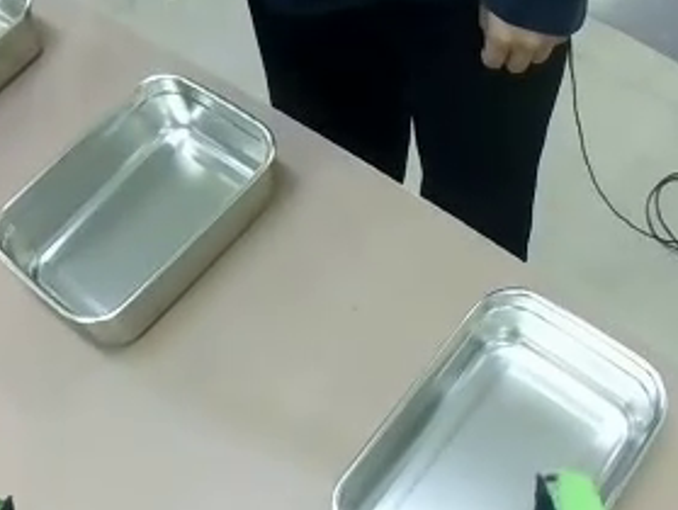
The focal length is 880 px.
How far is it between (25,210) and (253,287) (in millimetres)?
167

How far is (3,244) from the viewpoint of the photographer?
0.562m

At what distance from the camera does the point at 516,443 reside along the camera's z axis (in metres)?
0.516

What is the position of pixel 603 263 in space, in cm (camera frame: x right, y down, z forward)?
(48.7, 1.1, 156.8)

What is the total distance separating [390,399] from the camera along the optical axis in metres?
0.535

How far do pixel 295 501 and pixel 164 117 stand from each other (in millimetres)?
293

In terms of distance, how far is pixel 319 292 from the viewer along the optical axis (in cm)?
57.8

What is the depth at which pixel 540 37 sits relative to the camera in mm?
735

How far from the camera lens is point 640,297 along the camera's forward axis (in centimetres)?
152.7

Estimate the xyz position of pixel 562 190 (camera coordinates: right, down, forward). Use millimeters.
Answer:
(431, -127, 1658)

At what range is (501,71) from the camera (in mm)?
923

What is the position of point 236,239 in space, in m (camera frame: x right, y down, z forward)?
(-0.070, -0.011, 0.602)

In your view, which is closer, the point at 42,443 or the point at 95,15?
the point at 42,443

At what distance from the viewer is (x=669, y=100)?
5.735 feet

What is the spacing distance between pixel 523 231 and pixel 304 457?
0.776 metres

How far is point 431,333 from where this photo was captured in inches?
21.88

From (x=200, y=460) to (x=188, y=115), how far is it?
0.815 feet

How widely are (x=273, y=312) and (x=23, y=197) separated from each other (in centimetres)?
18.8

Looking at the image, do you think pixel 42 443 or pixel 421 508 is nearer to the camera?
pixel 421 508

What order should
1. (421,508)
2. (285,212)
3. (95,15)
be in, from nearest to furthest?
(421,508) → (285,212) → (95,15)

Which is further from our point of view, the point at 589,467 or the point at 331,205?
the point at 331,205

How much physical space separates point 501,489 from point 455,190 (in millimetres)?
661

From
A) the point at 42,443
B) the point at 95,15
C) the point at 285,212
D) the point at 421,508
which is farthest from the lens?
the point at 95,15
